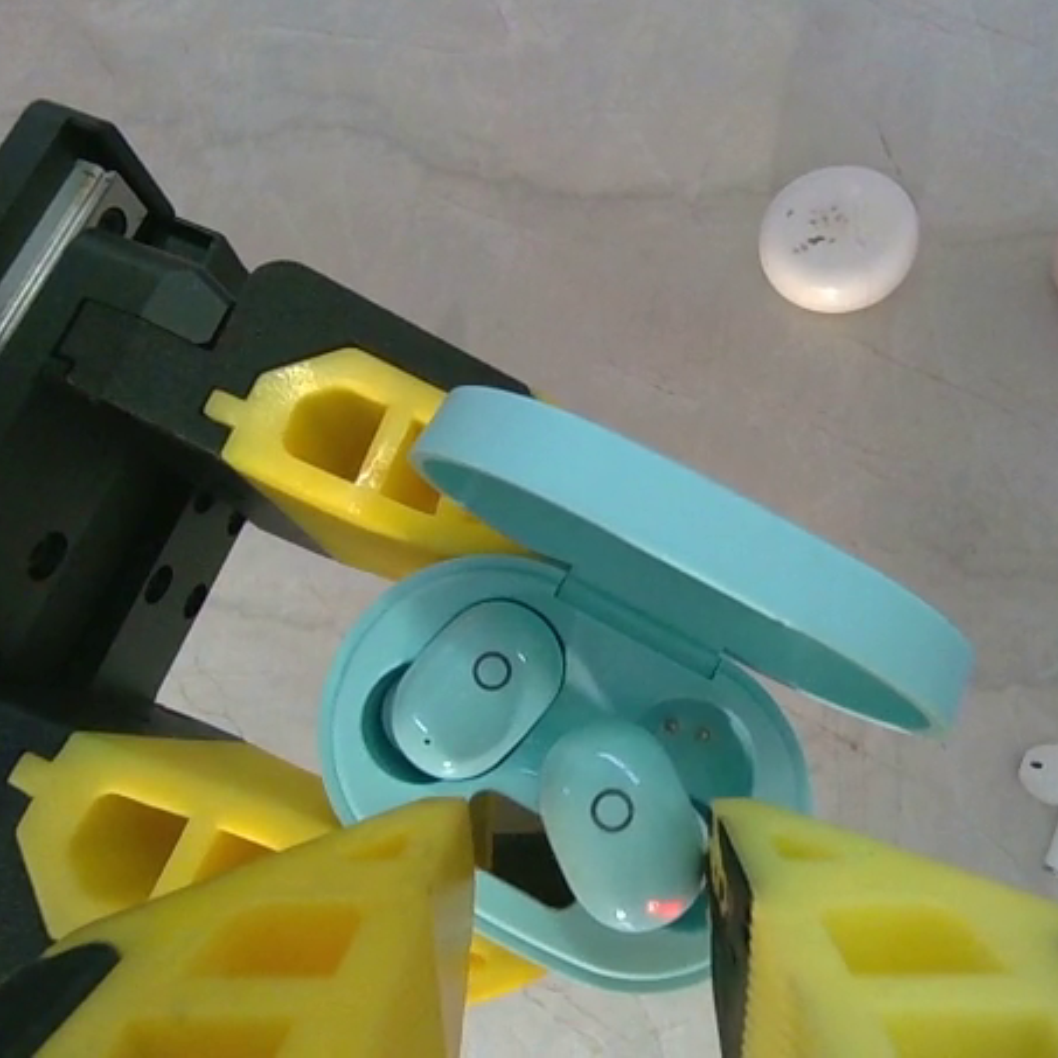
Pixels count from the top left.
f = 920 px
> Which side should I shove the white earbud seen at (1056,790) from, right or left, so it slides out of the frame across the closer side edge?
Left.
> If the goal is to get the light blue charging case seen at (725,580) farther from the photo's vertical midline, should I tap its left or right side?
Left.
